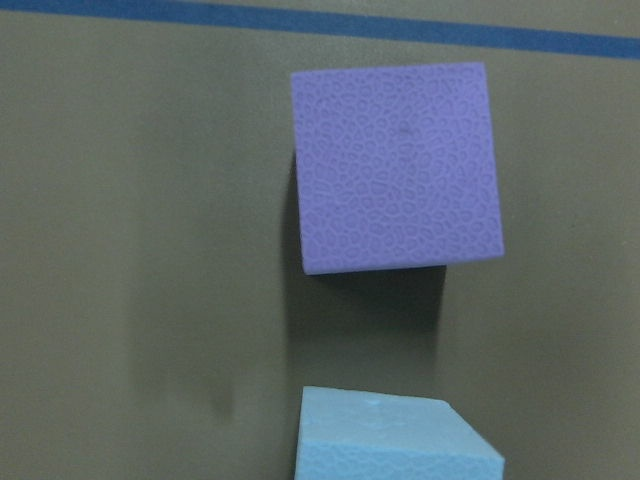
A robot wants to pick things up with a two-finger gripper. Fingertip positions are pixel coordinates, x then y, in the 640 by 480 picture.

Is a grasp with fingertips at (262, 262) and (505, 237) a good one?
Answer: Yes

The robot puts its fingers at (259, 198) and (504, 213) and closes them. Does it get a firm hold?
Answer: Yes

